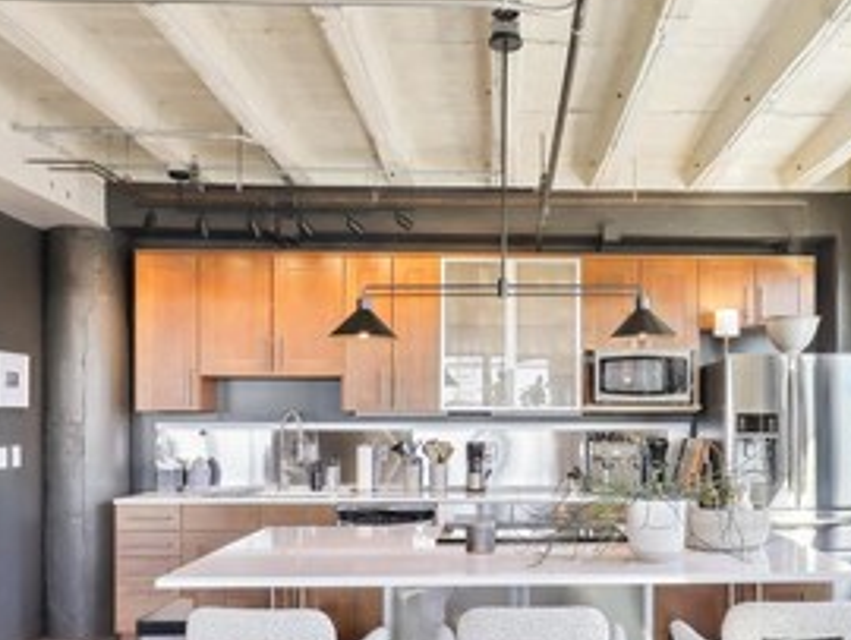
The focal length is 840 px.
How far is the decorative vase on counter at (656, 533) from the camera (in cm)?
298.2
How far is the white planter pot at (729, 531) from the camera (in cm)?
315.7
